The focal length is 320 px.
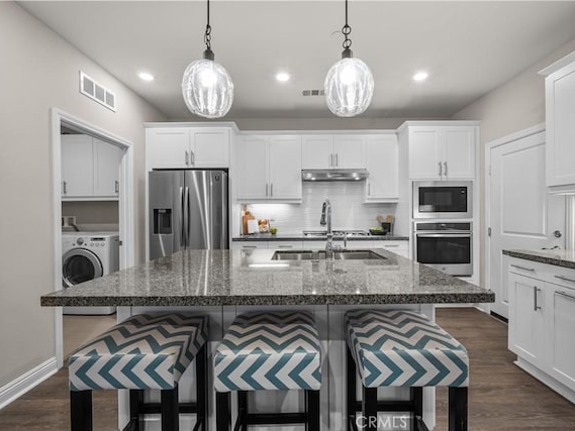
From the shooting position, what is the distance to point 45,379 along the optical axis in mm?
2431

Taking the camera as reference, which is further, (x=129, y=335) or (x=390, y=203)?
(x=390, y=203)

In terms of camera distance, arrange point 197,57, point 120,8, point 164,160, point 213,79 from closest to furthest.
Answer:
point 213,79
point 120,8
point 197,57
point 164,160

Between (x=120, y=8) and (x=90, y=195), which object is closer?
(x=120, y=8)

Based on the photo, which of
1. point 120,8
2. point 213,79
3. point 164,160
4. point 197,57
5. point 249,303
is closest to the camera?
point 249,303

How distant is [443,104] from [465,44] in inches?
63.0

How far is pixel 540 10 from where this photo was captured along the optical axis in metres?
2.29

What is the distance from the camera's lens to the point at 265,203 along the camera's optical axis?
4.44 m

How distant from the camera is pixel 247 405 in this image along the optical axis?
5.09ft

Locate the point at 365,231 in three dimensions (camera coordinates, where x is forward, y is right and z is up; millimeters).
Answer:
(4585, 1109, -231)

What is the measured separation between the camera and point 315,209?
468 centimetres

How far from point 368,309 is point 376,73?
8.80 feet

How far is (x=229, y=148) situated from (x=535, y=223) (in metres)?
3.37

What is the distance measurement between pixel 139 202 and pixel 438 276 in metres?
3.61

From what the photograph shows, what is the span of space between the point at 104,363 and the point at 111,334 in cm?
18

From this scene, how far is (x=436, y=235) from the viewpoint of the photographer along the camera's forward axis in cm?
392

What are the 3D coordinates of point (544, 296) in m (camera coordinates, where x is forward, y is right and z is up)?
(2.13, 1.72, -0.54)

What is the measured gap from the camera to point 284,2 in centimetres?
224

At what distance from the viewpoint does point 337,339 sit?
154 cm

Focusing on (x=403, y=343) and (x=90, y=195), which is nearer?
(x=403, y=343)

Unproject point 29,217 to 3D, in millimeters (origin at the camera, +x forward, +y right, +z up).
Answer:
(2361, -1833, -15)

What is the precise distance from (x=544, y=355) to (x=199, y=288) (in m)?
2.37

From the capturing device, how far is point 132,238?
375 centimetres
